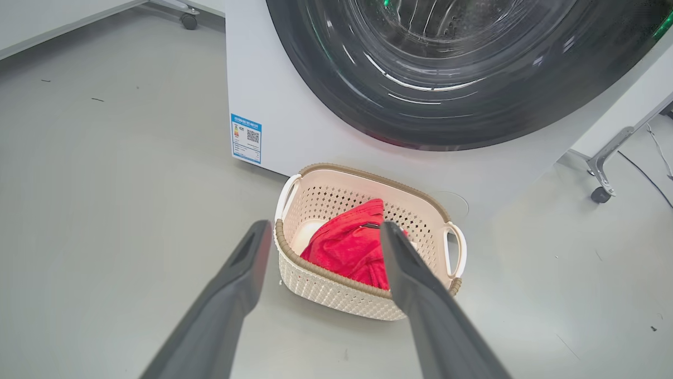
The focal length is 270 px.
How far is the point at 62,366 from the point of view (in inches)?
11.81

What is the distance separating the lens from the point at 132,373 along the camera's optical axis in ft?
1.063

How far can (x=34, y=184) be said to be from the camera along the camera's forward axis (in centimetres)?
41.3

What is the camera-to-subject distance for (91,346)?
324 millimetres

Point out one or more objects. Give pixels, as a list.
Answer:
- cable (655, 186)
- castor leg (600, 195)
- basket (330, 292)
- washing machine (285, 100)

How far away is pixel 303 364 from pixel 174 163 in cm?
45.0

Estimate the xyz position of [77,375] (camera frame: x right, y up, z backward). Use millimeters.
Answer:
(-322, -231, -301)

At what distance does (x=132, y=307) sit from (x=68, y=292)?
0.086m

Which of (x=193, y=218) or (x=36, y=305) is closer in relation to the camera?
(x=36, y=305)

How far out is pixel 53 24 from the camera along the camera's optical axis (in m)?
0.639

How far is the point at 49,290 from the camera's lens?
340mm

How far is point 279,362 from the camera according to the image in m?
0.403

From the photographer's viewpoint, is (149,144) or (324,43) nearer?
(324,43)

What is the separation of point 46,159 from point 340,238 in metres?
0.534

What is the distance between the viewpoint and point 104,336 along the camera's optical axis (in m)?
0.337

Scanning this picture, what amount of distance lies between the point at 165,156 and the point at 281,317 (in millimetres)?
396

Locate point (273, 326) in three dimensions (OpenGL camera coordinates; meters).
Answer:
(-0.102, -0.225, -0.431)
